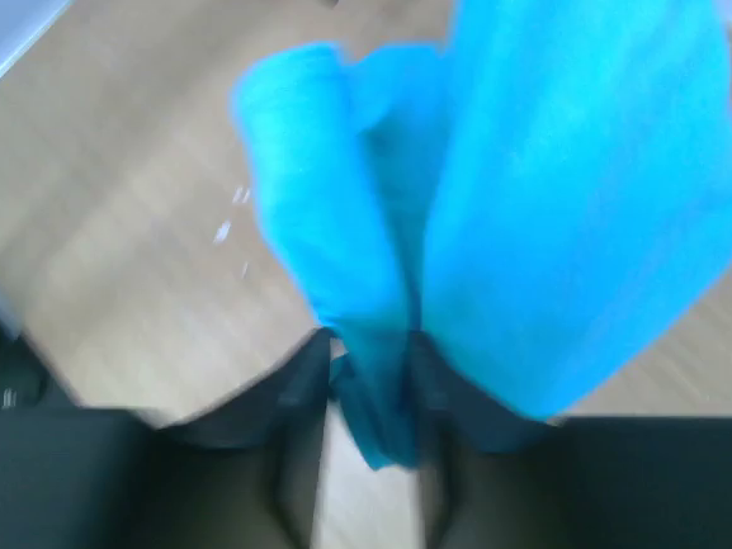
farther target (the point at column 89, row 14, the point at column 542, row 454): the point at column 89, row 14
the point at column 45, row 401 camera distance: 50.5 cm
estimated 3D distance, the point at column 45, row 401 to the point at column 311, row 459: 49.5 cm
